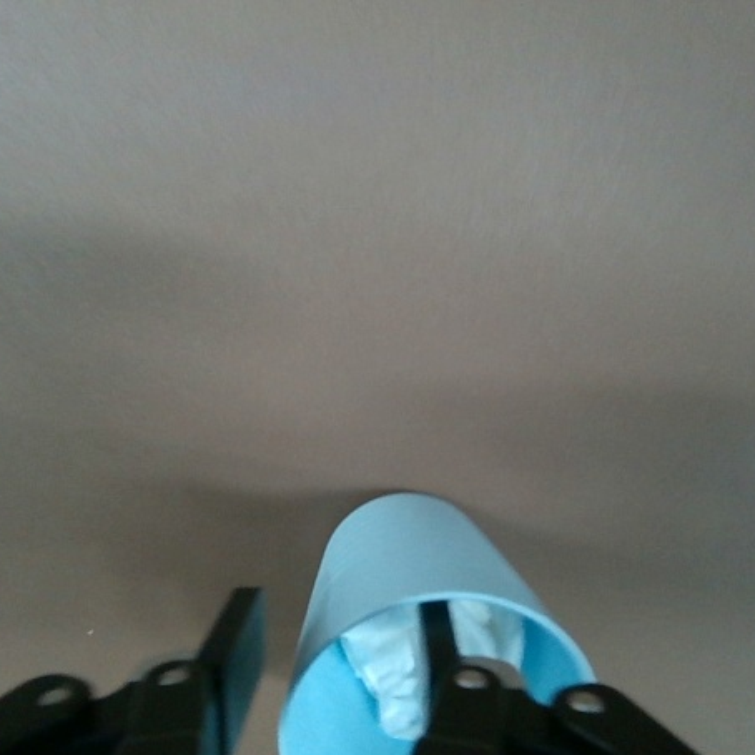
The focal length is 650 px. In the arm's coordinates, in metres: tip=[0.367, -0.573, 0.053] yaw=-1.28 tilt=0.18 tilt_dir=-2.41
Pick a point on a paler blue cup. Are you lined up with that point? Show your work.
Paler blue cup: at (409, 547)
Where the gripper would land: (336, 547)
Offset right in the image: about 0.020 m
Offset up in the image: about 0.024 m
Image right, in the arm's axes = (cos(yaw), sin(yaw)) = (cos(-1.28), sin(-1.28)) = (0.287, -0.958)
Image up, in the arm's axes = (-sin(yaw), cos(yaw)) = (0.958, 0.287)
Move = offset right * image right + offset up * image up = 0.020 * (0.287, -0.958) + 0.024 * (0.958, 0.287) = (0.029, -0.012) m
Goal = tip + move = (0.367, -0.573) + (0.029, -0.012) = (0.396, -0.585) m
Distance to move = sqrt(0.029^2 + (-0.012)^2) = 0.031 m
Lined up (within 0.02 m)? 0.031 >= 0.02, so no
